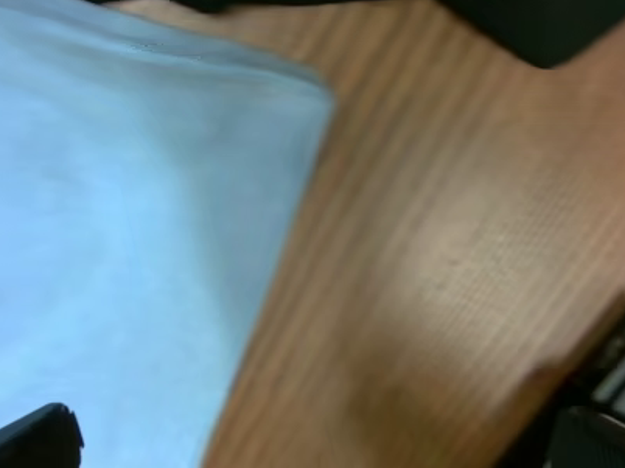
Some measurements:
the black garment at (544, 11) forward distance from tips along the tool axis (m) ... 0.138
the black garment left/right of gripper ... right
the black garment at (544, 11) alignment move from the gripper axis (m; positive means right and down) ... (0.086, -0.074)
